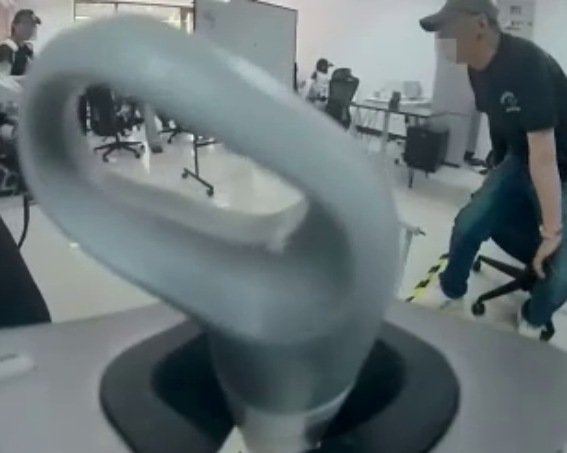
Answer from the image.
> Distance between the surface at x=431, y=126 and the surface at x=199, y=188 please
287.8 centimetres
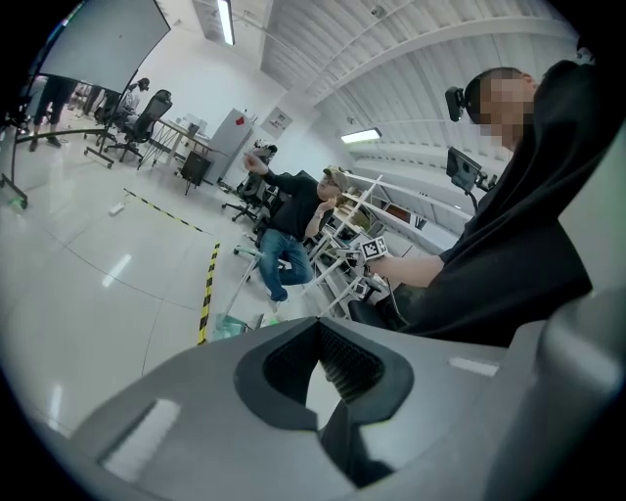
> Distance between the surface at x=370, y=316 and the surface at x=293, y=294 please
88.6 centimetres
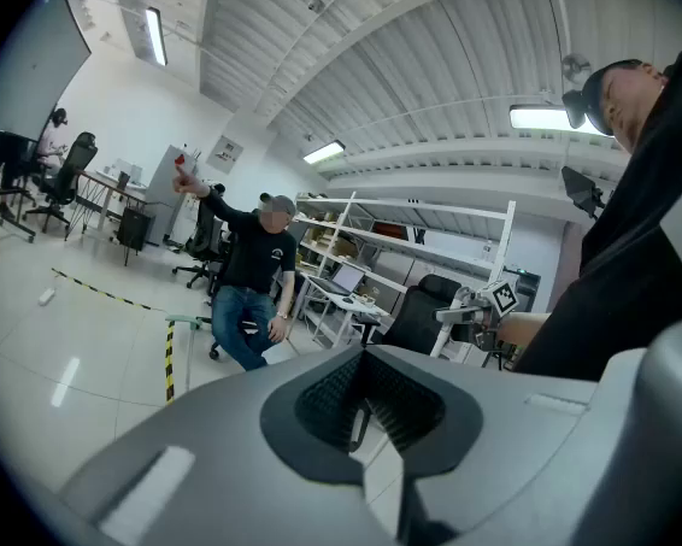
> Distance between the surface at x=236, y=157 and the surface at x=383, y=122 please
269.7 centimetres
